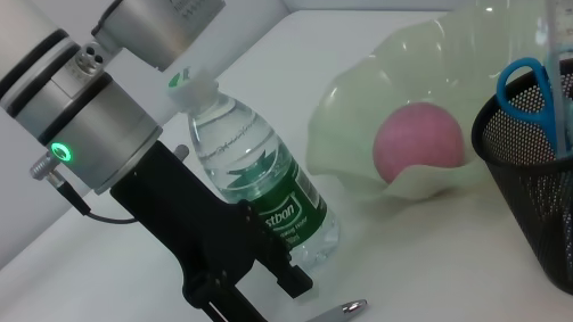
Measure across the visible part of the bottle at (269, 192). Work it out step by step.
Physical size ≈ 17.9 cm
Edge pixels: (183, 71), (320, 263)
Size in the image = √((320 - 183)² + (263 - 71)²) = 236 px
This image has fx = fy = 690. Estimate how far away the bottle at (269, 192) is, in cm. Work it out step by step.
Distance = focal length × physical size / size in the image = 690 × 17.9 / 236 = 52.3 cm
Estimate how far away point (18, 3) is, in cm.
37.6
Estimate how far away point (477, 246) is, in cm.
45.3
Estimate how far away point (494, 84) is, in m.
0.56
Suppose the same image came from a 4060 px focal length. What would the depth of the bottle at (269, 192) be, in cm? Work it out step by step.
Distance = focal length × physical size / size in the image = 4060 × 17.9 / 236 = 307.9 cm
